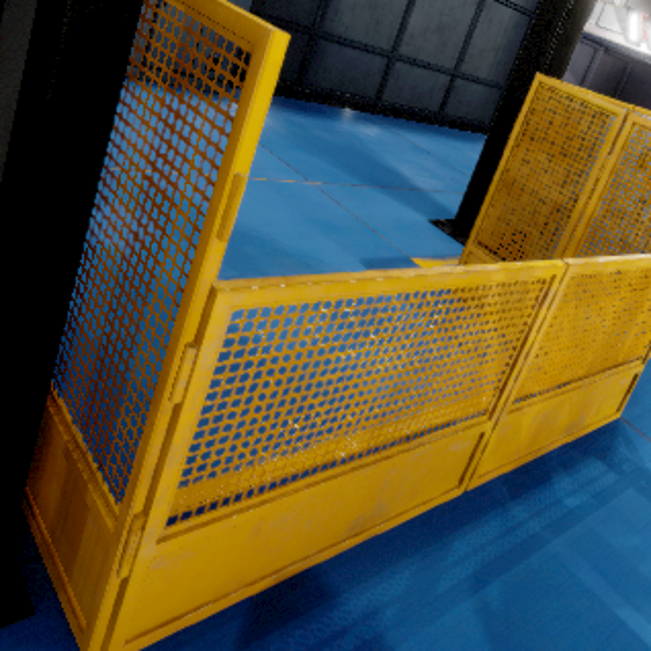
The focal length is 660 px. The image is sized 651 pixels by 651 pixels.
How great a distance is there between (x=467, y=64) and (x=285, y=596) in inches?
526

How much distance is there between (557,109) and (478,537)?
3.55m

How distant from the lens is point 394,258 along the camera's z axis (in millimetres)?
6654

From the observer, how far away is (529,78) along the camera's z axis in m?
6.86

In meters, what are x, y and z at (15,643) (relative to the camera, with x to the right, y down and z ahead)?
(-1.00, 1.02, 2.71)

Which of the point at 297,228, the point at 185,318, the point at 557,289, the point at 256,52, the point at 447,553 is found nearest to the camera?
the point at 256,52

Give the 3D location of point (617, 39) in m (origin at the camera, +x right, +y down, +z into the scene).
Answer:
(11.79, -11.50, 23.37)

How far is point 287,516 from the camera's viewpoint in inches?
116

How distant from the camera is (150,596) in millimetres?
2686

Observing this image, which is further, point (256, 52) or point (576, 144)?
point (576, 144)

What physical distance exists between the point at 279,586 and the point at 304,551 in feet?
0.52

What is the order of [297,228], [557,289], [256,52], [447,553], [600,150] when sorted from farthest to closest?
[297,228] → [600,150] → [447,553] → [557,289] → [256,52]

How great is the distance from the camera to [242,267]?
555 cm

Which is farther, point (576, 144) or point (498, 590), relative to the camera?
point (576, 144)

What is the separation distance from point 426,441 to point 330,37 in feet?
33.2

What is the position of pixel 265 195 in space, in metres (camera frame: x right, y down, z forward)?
(-0.60, -1.43, 7.12)

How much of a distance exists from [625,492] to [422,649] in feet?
6.73

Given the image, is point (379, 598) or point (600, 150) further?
point (600, 150)

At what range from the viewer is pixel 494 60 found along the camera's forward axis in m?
14.3

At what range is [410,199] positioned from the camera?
8635mm

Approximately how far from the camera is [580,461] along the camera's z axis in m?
4.51

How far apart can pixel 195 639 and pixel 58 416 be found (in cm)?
99

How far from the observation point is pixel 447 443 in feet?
11.3
